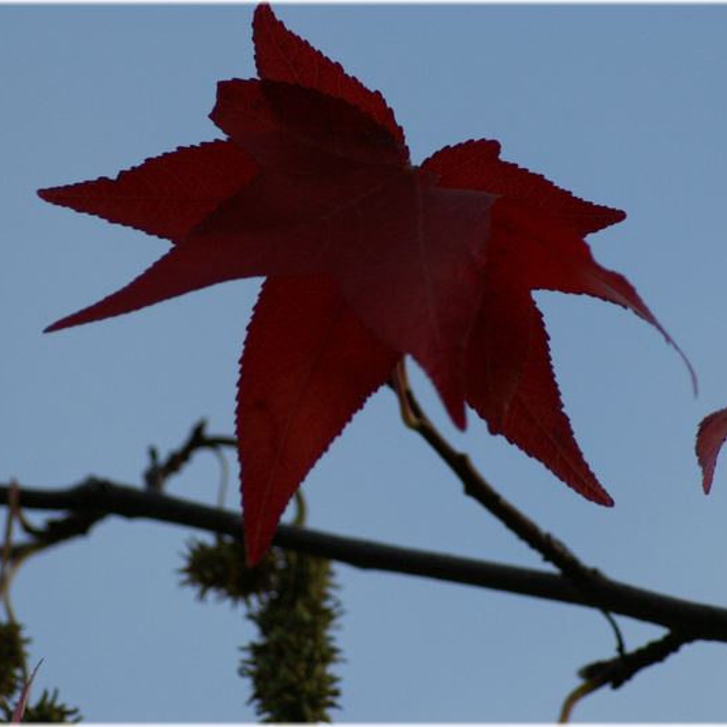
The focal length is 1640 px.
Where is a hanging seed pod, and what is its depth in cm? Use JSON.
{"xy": [227, 570], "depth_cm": 49.9}
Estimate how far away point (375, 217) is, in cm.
26.1
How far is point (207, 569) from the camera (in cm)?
50.2
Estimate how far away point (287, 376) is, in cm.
27.7
